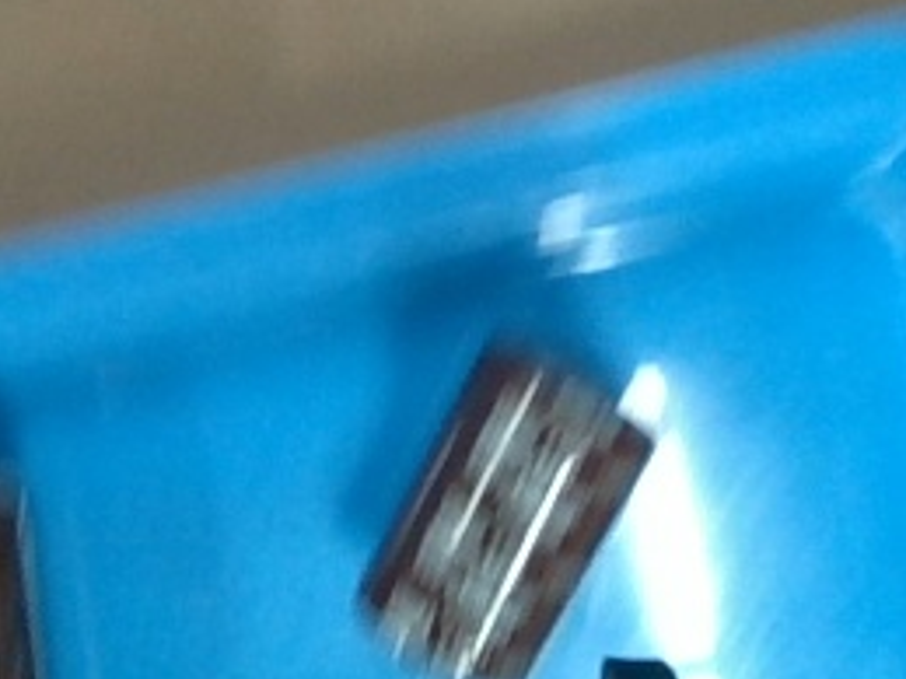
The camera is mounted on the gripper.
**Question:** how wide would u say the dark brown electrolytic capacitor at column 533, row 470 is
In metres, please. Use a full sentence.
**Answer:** The dark brown electrolytic capacitor at column 533, row 470 is roughly 0.026 metres across.

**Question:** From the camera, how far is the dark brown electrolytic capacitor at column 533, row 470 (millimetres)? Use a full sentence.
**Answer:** The distance from the camera to the dark brown electrolytic capacitor at column 533, row 470 is 190 millimetres.

